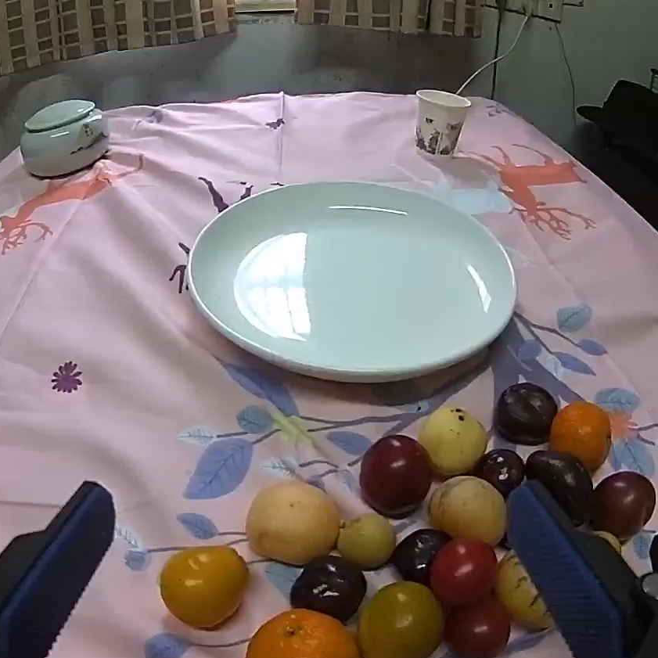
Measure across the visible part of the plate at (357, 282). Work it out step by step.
Actual size: about 25.2 cm
Edge pixels: (188, 282), (515, 282)
Apparent size = 515 - 188 = 327 px
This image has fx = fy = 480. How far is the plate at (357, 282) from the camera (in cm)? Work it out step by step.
Depth = focal length * actual size / apparent size = 480 * 25.2 / 327 = 37.0 cm
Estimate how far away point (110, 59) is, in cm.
105.0
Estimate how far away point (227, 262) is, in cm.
39.2
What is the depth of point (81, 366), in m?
0.327
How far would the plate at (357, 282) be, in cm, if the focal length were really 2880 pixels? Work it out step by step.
Depth = focal length * actual size / apparent size = 2880 * 25.2 / 327 = 221.9 cm
